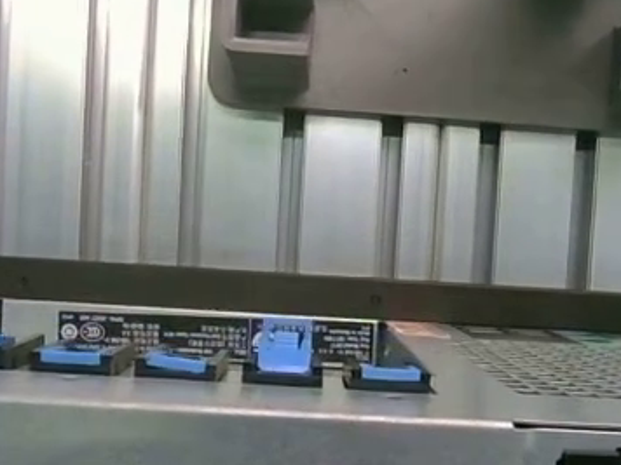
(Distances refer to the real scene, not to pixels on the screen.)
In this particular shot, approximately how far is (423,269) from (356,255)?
0.090 ft

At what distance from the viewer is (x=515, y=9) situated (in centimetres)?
27.5

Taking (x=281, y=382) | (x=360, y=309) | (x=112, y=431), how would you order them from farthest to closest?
(x=360, y=309)
(x=281, y=382)
(x=112, y=431)

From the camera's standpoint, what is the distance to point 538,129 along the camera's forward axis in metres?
0.278

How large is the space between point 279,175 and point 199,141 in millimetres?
34

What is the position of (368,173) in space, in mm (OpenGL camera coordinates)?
(24, 23, -279)

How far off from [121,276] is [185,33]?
0.099 m

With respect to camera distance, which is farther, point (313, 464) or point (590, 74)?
point (590, 74)

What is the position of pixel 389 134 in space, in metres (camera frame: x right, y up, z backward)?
(0.032, 0.039, -0.280)

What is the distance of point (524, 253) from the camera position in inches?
10.95

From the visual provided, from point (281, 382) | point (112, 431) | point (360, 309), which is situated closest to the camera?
point (112, 431)

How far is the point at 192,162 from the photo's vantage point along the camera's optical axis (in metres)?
0.277

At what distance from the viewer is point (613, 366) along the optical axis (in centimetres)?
18.0

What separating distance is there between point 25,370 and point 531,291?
0.193 metres

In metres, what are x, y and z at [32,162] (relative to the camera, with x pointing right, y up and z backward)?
(-0.110, 0.027, -0.276)

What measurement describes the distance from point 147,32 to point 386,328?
0.149m

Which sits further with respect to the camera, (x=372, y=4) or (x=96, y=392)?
(x=372, y=4)

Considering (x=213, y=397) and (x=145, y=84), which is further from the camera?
(x=145, y=84)

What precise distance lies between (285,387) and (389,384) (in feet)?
0.065

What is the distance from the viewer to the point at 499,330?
0.252 metres

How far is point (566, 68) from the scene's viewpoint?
275 mm

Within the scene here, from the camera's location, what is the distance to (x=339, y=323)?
0.259m

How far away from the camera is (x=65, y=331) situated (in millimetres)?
259
